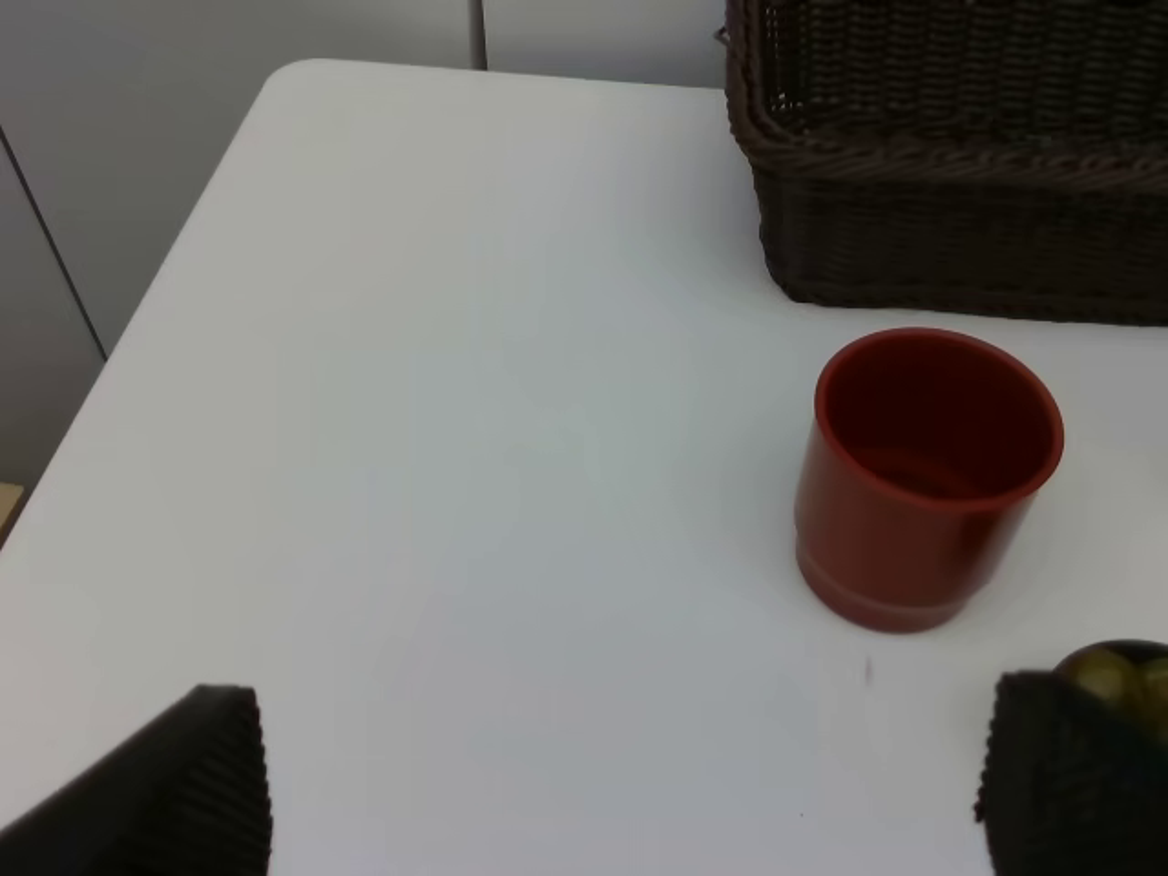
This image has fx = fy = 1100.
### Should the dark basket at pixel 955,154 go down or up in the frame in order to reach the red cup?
down

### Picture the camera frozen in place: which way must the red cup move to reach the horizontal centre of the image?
left

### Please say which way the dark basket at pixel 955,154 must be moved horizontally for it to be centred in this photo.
left

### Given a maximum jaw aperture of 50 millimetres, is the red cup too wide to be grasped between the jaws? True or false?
true

